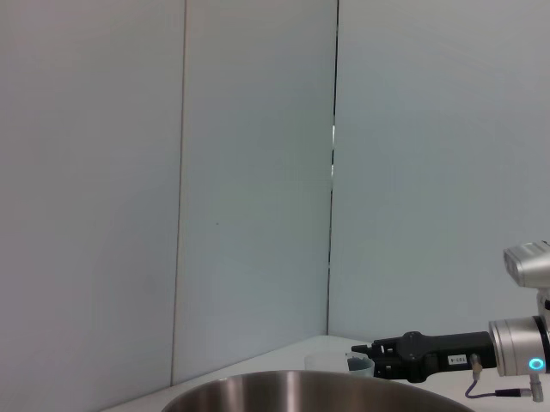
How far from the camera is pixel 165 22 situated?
0.65 metres

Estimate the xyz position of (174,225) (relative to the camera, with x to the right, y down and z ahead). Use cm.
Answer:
(-12.0, 2.2, 66.8)

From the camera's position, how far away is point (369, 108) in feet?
3.10

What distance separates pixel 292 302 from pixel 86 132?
18.75 inches

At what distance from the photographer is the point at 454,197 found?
2.819 ft

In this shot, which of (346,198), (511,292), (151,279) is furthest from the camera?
(346,198)

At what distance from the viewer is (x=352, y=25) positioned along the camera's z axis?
966 millimetres

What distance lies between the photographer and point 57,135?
0.53 metres

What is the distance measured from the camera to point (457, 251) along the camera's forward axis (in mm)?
857

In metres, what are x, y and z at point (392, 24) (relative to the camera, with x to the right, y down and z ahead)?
(0.215, -0.322, 0.921)

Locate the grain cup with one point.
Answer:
(326, 360)

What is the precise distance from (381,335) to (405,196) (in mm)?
251

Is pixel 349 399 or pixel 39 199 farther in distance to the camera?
pixel 39 199

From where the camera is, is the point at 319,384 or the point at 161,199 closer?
the point at 319,384

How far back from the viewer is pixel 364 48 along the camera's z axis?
3.117 ft

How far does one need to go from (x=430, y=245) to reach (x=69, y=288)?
58.4 centimetres

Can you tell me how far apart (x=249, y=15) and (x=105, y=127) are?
0.32 meters

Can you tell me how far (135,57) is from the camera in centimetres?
60.9
